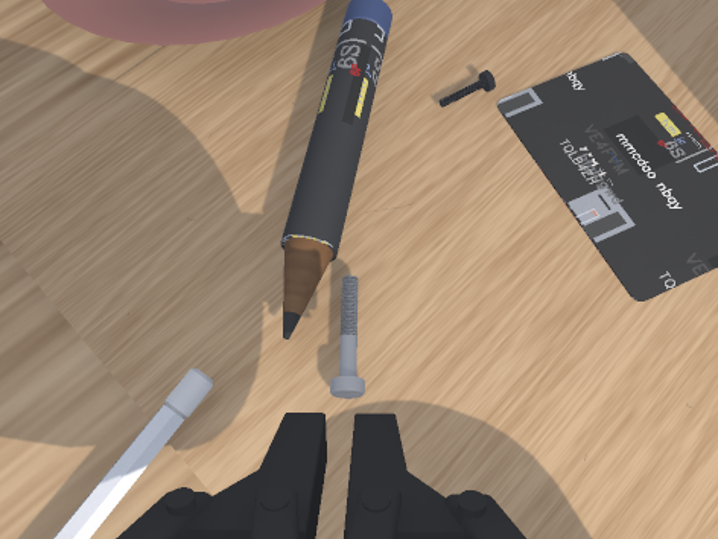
Input: Say the depth of the pencil at <101, 501>. Answer in centimeters. A rough figure will do.
Output: 16
Input: I'd like the distance from the camera to the card at <638, 175>. Answer in centimeters. A rough figure will do.
Output: 20
Input: how far is it the spot at <309, 317> to the card at <638, 175>
Answer in centimeters. A rough figure will do.
Output: 11
Input: I want to know how far the bolt at <349, 344> is from the camera. Answer in centimeters. A rough figure will do.
Output: 17
Input: Let me know whether the marker at <333, 154> is farther from the camera than 10 cm.
Output: yep
